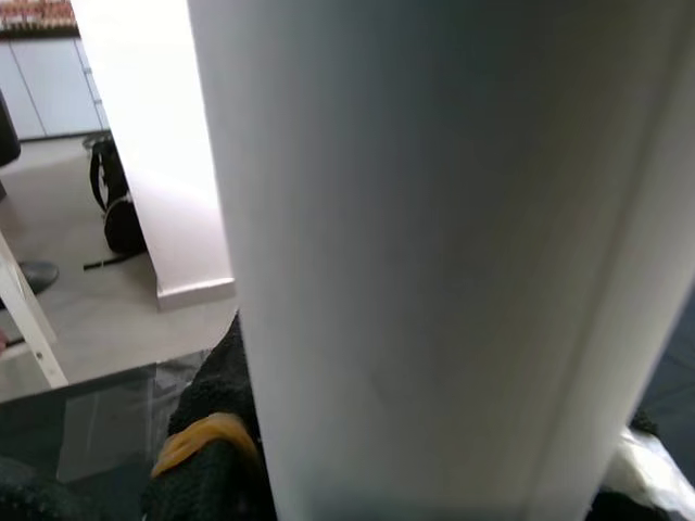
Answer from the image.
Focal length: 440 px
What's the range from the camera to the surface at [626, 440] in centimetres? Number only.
6.4
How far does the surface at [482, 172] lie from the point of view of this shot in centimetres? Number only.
4.4
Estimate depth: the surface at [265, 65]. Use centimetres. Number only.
4.5
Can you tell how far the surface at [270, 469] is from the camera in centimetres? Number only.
6.4
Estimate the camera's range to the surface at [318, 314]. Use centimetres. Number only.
5.4
